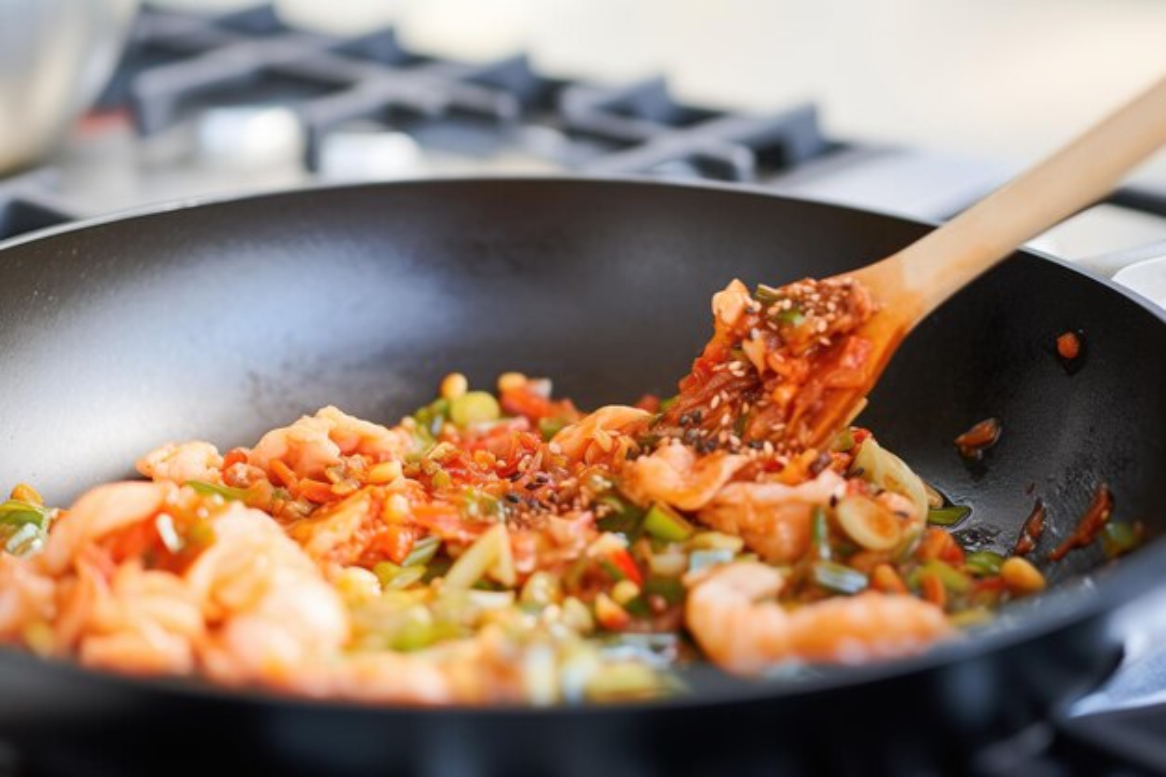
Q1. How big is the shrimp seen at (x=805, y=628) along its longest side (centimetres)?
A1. About 5.3 cm

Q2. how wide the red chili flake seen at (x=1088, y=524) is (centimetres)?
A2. About 0.6 cm

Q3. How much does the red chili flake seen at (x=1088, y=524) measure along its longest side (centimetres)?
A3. About 2.0 cm

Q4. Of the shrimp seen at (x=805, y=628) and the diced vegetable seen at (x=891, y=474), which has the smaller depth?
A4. The shrimp

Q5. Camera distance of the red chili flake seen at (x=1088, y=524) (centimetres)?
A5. About 48.9 cm

